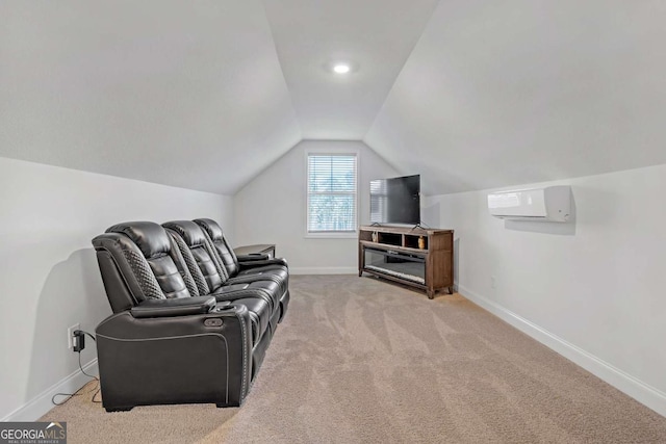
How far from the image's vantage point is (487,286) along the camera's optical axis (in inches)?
155

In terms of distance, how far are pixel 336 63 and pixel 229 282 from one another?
2.26 meters

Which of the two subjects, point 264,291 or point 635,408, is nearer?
point 635,408

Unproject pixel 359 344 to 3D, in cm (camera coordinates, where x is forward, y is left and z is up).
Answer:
(292, -23, -105)

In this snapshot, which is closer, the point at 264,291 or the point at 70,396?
the point at 70,396

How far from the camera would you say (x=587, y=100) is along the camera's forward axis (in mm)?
1955

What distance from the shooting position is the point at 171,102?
2369 millimetres

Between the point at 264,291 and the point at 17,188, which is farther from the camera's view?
the point at 264,291

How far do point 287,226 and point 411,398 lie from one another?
4370 mm

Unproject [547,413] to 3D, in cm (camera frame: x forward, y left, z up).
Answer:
(192, -121, -108)

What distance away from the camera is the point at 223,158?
404 centimetres

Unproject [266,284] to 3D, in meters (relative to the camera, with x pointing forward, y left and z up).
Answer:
(3.04, 0.59, -0.55)

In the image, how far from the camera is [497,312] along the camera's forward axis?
3672 mm

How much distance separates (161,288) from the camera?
2299 millimetres

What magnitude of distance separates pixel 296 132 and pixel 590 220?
4007 mm

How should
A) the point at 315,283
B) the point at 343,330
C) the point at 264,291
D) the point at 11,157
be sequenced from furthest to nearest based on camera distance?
the point at 315,283 → the point at 343,330 → the point at 264,291 → the point at 11,157

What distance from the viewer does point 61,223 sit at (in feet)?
6.81

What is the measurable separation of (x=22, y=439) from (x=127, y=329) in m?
0.65

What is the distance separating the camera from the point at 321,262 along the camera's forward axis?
6152 millimetres

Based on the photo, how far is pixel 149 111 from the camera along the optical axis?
2.28m

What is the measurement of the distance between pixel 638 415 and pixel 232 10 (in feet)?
10.8

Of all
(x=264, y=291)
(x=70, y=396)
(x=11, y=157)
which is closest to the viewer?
(x=11, y=157)

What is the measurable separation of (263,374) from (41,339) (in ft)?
4.30
